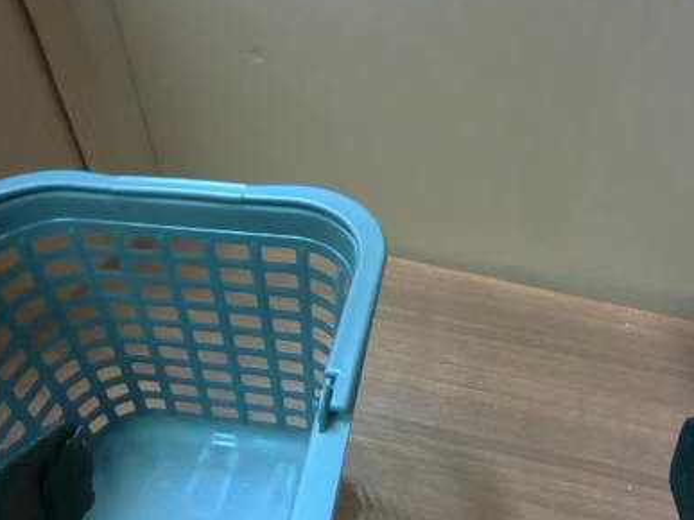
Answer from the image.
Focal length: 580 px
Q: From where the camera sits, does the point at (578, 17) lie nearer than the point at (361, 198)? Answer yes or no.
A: yes
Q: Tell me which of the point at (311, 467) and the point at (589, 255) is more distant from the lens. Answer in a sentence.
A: The point at (589, 255) sits farther back.
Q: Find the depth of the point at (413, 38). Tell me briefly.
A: About 59.1cm from the camera.
